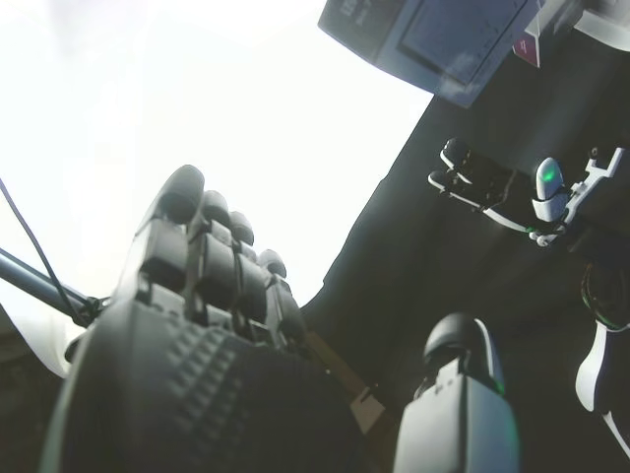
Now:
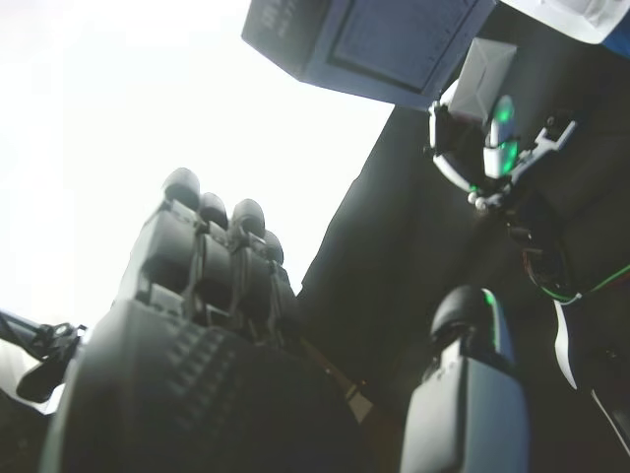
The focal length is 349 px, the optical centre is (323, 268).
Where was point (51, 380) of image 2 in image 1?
hidden
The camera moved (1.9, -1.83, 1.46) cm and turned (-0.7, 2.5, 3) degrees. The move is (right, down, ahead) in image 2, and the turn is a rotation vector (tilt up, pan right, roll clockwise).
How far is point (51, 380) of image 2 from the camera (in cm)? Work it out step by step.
Same point in image 1: hidden, so can't triangulate
Estimated depth ≈ 34.8 cm
